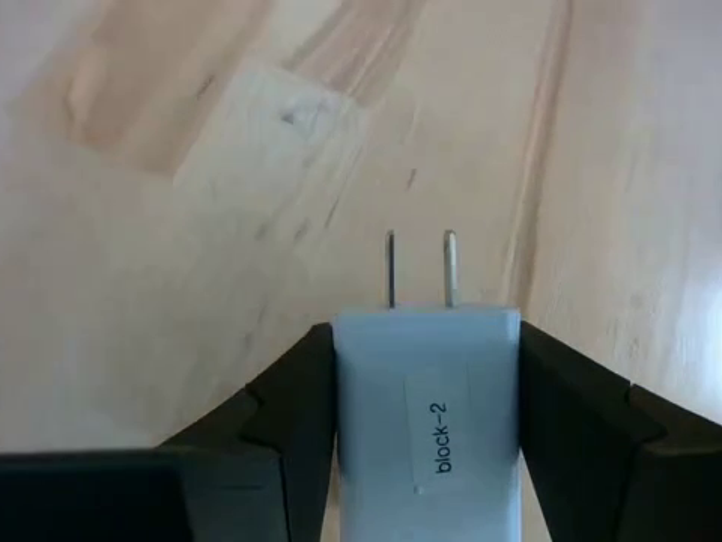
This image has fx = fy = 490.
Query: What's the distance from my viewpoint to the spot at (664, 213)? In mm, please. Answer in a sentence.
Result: The spot at (664, 213) is at a depth of 164 millimeters.
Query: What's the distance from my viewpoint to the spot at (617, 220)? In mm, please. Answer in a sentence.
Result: The spot at (617, 220) is at a depth of 158 millimeters.
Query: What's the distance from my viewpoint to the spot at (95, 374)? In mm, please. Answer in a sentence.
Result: The spot at (95, 374) is at a depth of 110 millimeters.
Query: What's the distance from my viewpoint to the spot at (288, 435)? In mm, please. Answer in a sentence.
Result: The spot at (288, 435) is at a depth of 65 millimeters.
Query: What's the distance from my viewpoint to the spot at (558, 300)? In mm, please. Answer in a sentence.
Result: The spot at (558, 300) is at a depth of 143 millimeters.
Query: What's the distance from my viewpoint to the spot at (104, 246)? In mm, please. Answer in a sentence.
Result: The spot at (104, 246) is at a depth of 120 millimeters.
